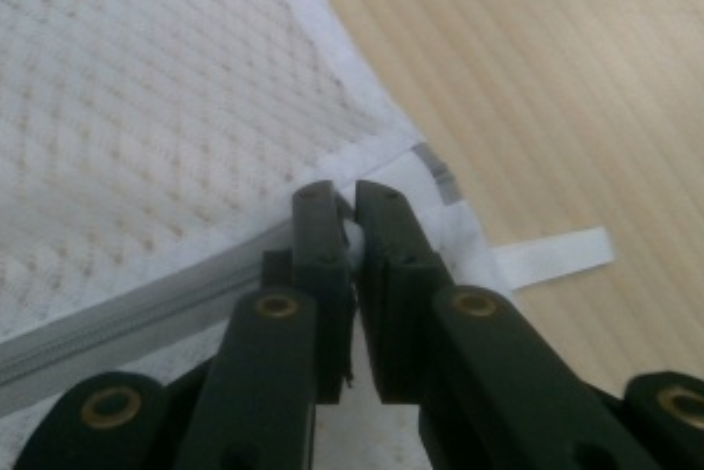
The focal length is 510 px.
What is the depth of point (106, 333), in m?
0.097
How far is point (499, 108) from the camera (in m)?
0.151
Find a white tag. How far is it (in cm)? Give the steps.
Pixel: (555, 253)
Endpoints: (551, 236), (559, 277)
Size in the image = √((559 − 551)² + (277 − 236)²) = 42 px
Actual size ≈ 1.1 cm
Distance = focal length × actual size / size in the image = 510 × 1.1 / 42 = 13.4 cm
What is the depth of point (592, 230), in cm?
14.5
